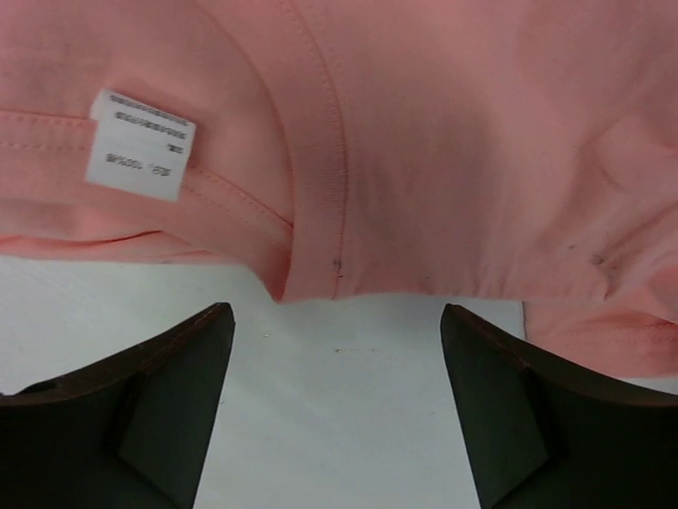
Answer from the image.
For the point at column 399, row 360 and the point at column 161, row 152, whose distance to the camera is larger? point at column 399, row 360
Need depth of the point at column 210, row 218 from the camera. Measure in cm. 14.4
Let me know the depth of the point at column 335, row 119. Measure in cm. 13.6
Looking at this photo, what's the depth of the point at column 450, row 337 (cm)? 13.4
